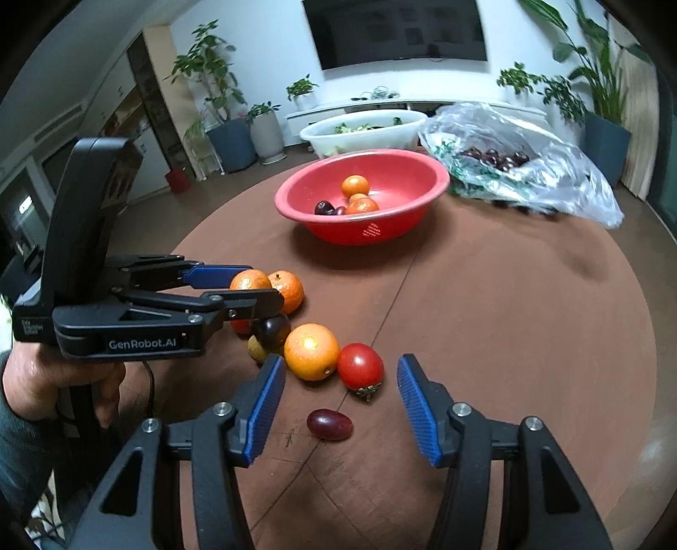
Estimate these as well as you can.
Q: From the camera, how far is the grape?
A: It's roughly 14 cm from the lens.
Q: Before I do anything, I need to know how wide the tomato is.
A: 3 cm wide.
